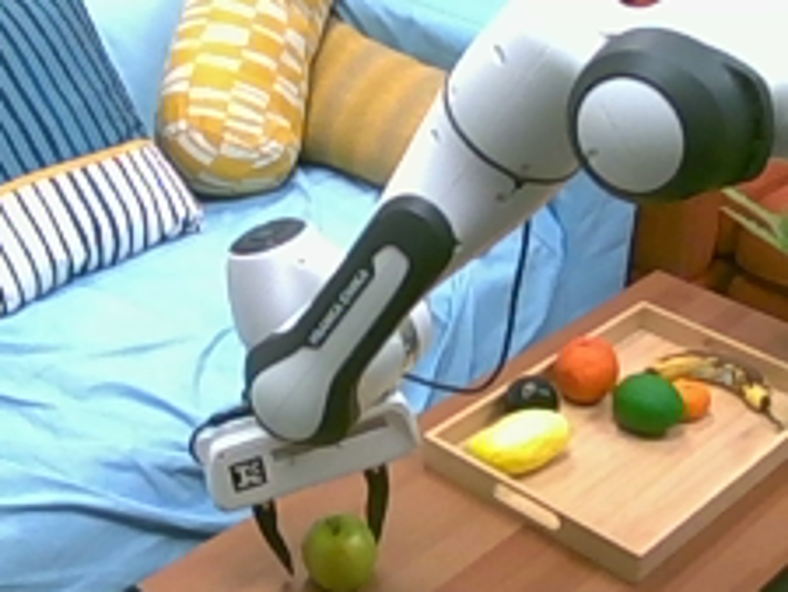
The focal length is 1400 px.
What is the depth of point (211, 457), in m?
1.24
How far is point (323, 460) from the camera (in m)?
1.28
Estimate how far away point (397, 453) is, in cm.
130.1
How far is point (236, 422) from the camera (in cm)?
124.3
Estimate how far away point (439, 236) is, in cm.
96.4
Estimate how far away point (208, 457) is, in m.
1.24
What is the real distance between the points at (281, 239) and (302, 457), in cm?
22.0
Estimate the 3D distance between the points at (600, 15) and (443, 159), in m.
0.15
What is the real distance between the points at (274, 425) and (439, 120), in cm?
27.7
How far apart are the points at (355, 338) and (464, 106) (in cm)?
18.9
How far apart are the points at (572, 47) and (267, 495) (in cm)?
54.9
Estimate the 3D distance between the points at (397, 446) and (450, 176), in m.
0.39
